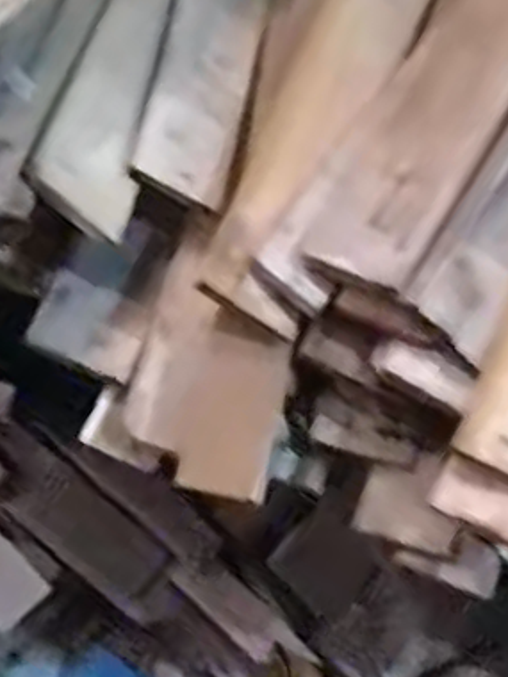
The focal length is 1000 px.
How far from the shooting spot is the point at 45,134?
2.834 ft

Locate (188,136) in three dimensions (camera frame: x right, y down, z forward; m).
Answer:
(-0.061, -0.188, 0.948)

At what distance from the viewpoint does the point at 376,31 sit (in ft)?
3.366

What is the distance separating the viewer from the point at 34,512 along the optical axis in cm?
120.3

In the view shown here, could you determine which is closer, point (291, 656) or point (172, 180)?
point (172, 180)

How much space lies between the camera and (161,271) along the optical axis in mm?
945

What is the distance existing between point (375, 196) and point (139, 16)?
0.299m

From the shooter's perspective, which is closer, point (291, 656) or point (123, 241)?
point (123, 241)

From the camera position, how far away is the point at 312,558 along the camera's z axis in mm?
1220

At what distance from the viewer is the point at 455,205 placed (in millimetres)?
881

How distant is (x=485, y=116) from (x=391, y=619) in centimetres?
60.6

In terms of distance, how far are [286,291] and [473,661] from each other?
21.27 inches

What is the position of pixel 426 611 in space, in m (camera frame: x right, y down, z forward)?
(0.206, 0.326, 1.174)

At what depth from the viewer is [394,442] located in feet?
3.074

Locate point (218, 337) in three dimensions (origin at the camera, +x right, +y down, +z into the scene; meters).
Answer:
(-0.032, 0.000, 0.920)

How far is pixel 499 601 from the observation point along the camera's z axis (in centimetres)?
112.9

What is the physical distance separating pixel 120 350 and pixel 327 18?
40.6 cm

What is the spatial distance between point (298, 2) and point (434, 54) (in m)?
0.154

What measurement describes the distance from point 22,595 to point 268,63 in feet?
2.233

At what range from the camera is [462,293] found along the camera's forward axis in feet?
2.828

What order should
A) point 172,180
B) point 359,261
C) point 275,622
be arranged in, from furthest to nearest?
point 275,622 > point 172,180 > point 359,261

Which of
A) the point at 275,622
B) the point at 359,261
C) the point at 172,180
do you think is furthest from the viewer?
the point at 275,622
